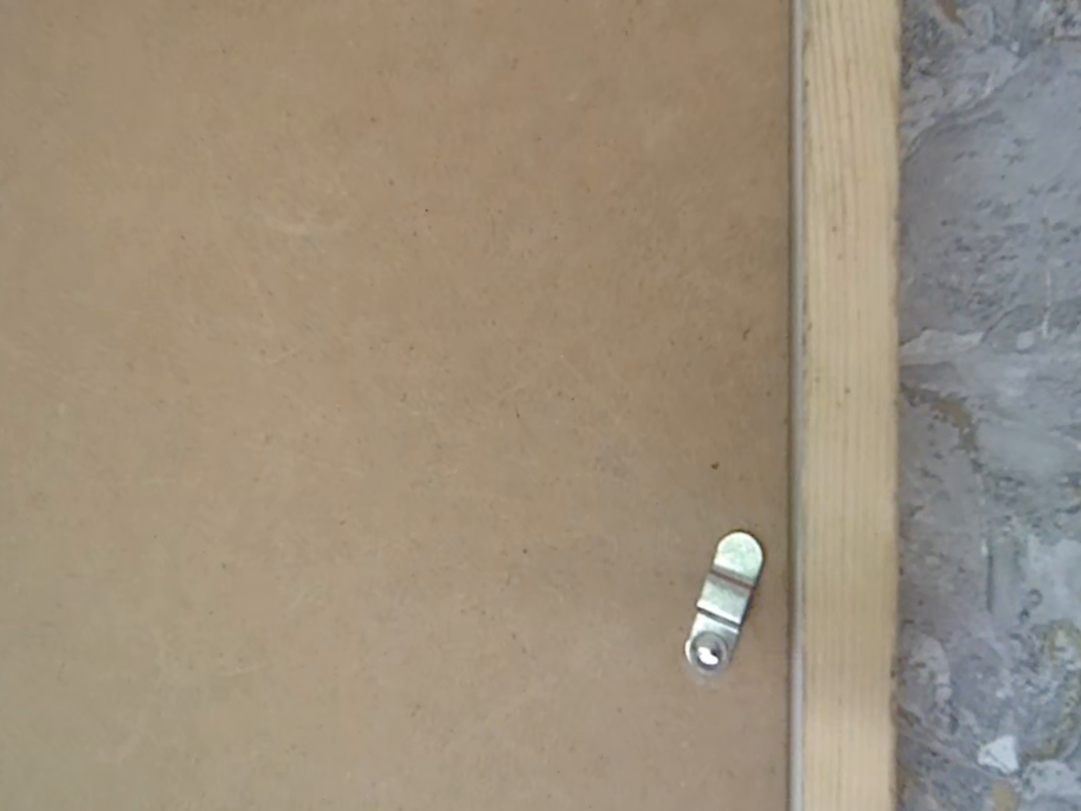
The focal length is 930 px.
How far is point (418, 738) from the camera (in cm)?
18.8
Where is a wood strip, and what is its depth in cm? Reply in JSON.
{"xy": [856, 270], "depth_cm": 15.1}
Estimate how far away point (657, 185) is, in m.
0.169
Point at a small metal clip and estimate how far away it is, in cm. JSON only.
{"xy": [735, 558], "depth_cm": 16.7}
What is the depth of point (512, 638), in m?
0.181
